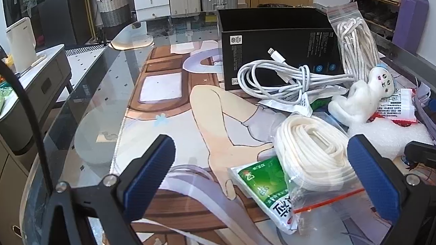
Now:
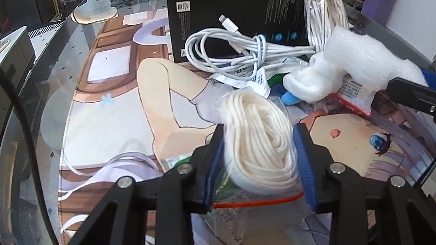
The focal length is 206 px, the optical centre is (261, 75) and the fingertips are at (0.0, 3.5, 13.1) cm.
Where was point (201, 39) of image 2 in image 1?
[252, 68]
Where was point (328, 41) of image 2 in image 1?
[367, 69]
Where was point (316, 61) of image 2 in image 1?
[357, 89]
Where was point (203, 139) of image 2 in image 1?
[255, 155]
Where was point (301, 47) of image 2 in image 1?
[339, 75]
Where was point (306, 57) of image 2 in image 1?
[343, 84]
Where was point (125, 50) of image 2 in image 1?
[176, 76]
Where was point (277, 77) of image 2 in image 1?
[319, 101]
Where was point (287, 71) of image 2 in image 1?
[327, 96]
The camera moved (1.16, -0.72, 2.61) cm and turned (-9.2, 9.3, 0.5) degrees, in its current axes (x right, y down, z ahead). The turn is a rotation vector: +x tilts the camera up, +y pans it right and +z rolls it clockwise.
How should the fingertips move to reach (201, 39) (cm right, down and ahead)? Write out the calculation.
Same point in image 1: (252, 68)
Lens distortion: too large to triangulate
Estimated depth ≈ 18.3 cm
Right of the camera ≈ -5.5 cm
Down from the camera ≈ -3.4 cm
Offset = (right, down, depth) - fingertips = (-5.5, -3.4, 18.3) - (0.0, 3.5, 13.1) = (-5.5, -6.9, 5.2) cm
Between the fingers? no
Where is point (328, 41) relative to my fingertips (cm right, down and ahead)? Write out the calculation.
Same point in image 1: (367, 69)
Lens distortion: too large to triangulate
Estimated depth ≈ 14.2 cm
Right of the camera ≈ 4.9 cm
Down from the camera ≈ -2.5 cm
Offset = (right, down, depth) - fingertips = (4.9, -2.5, 14.2) - (0.0, 3.5, 13.1) = (4.9, -6.0, 1.1) cm
Between the fingers? no
